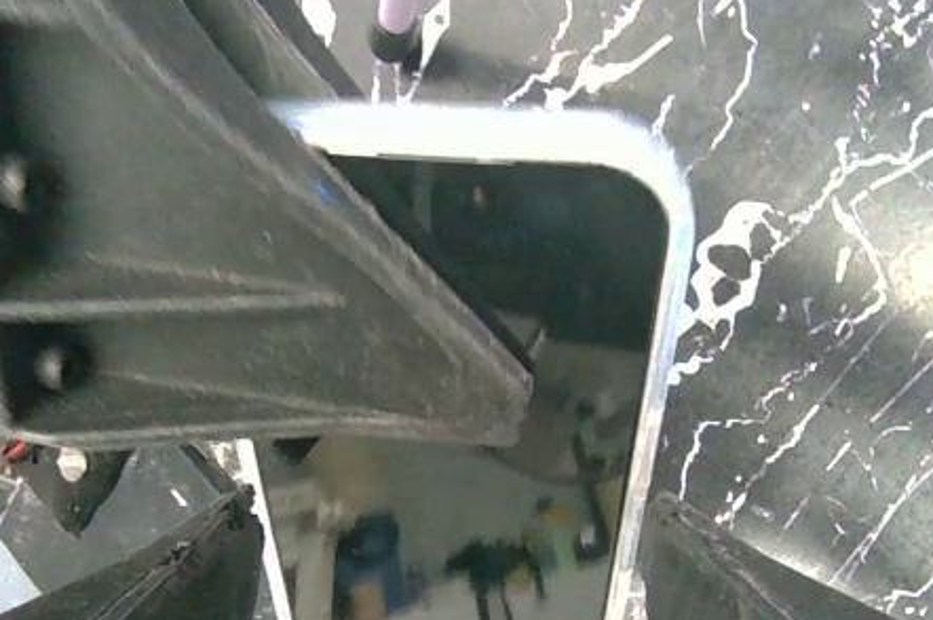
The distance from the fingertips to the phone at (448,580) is 0.028 metres.
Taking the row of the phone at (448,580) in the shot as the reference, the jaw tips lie above it.
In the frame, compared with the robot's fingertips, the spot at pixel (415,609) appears lower.
